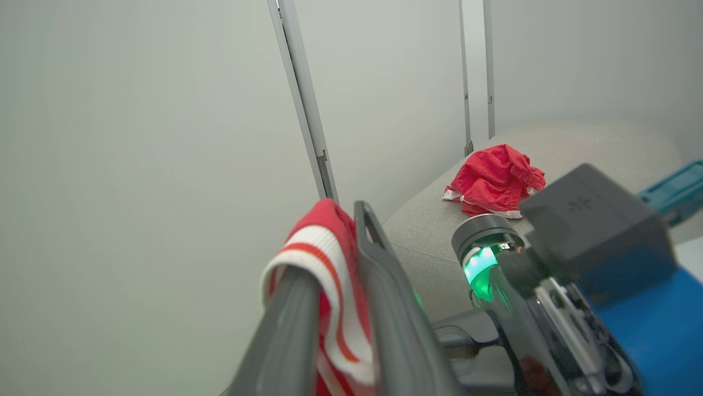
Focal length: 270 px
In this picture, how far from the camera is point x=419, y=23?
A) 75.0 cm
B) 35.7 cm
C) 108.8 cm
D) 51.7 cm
C)
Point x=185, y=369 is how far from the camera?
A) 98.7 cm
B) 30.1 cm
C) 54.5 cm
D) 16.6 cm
C)
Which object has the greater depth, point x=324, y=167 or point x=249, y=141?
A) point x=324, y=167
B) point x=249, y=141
A)
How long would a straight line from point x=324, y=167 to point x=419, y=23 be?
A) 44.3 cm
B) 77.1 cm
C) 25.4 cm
B)
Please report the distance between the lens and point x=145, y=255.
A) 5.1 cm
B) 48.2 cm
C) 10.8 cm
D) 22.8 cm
B)
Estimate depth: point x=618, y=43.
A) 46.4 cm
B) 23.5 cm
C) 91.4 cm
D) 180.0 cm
C)
